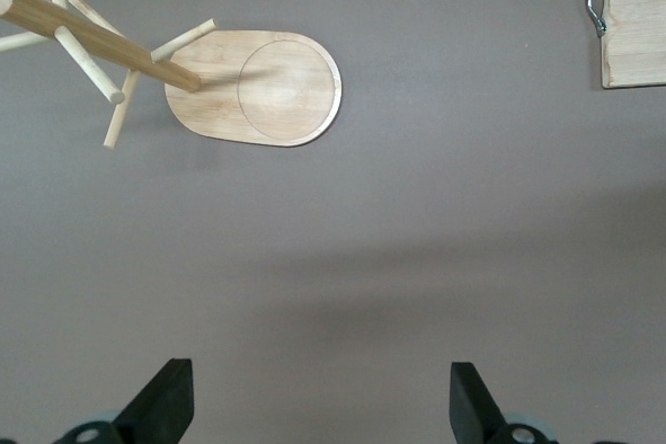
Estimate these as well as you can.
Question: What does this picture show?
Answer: A plain grey surface with a pegged wooden stand at the upper left, part of a pale board at the upper right, and two black gripper fingers at the bottom edge.

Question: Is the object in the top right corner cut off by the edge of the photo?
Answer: Yes, only part of it is in view.

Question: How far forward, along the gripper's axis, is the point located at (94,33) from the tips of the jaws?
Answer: 0.179 meters.

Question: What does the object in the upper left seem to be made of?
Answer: Light-coloured wood

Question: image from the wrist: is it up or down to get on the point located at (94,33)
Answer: Up.

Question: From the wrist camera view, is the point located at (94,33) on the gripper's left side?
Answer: Yep.

